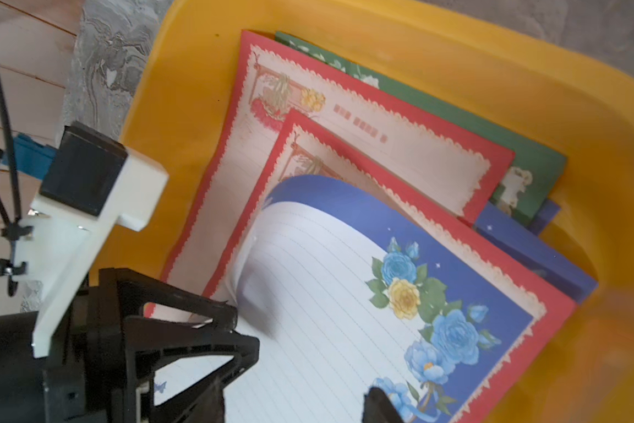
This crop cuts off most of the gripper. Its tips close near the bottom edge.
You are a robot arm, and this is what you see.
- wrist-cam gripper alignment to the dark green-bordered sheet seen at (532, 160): 3.9 inches right, 1.2 inches up
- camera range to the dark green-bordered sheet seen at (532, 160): 6.2 inches
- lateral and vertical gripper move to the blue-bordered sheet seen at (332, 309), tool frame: 0.7 inches right, 2.2 inches down
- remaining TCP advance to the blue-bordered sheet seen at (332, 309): 3.9 inches
